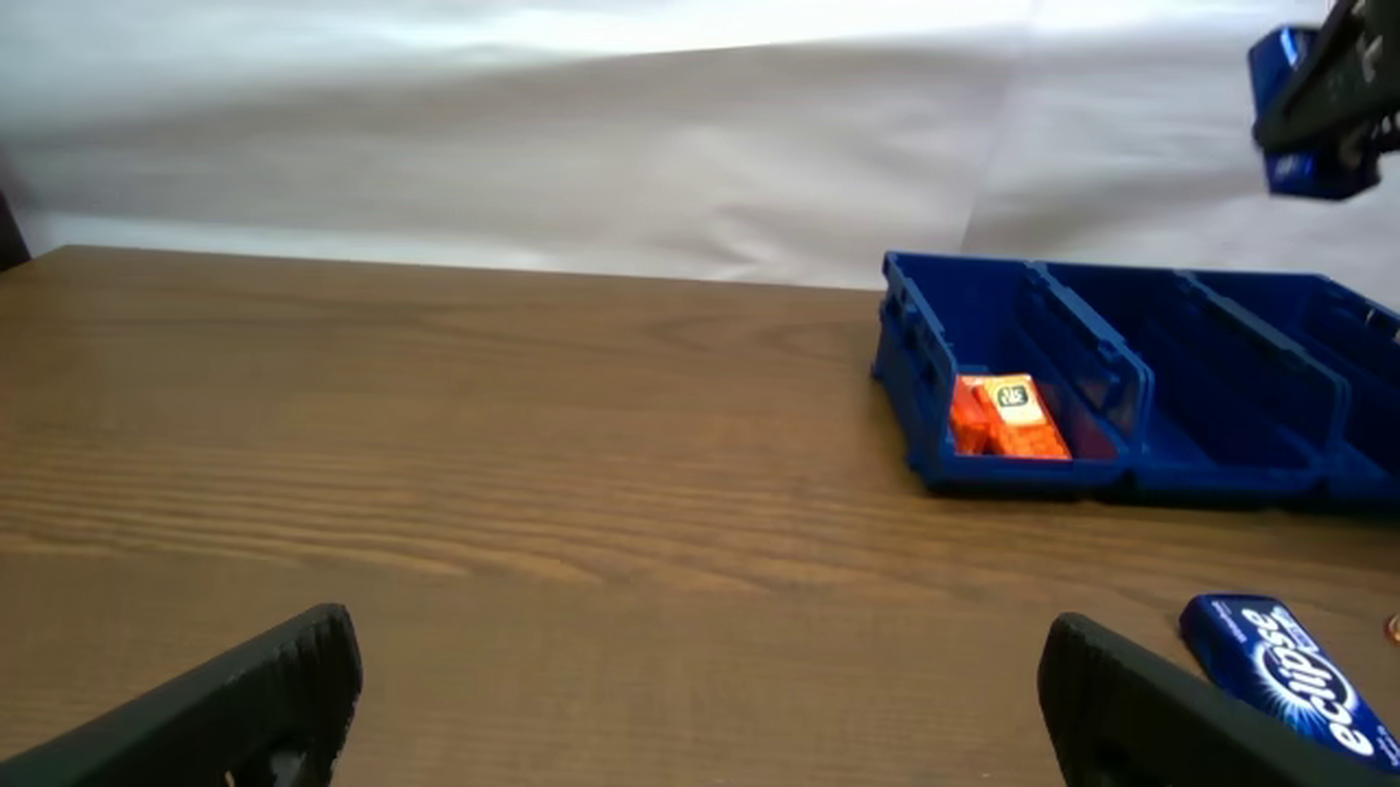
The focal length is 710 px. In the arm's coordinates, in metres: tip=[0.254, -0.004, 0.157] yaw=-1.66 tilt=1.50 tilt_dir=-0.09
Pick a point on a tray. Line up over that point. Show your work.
Tray: at (908, 372)
Going straight down, the gripper lands: below the image
Error right in the image: about 0.118 m
Error up in the image: about 0.304 m
Image right, in the arm's axes = (cos(yaw), sin(yaw)) = (cos(-1.66), sin(-1.66)) = (-0.089, -0.996)
Image up, in the arm's axes = (-sin(yaw), cos(yaw)) = (0.996, -0.089)
Move = error right * image right + error up * image up = 0.118 * (-0.089, -0.996) + 0.304 * (0.996, -0.089) = (0.292, -0.145) m
New position = tip + move = (0.254, -0.004) + (0.292, -0.145) = (0.546, -0.149) m
Length of the move = sqrt(0.292^2 + (-0.145)^2) = 0.326 m
Lined up to begin with (within 0.02 m)? 0.326 >= 0.02, so no
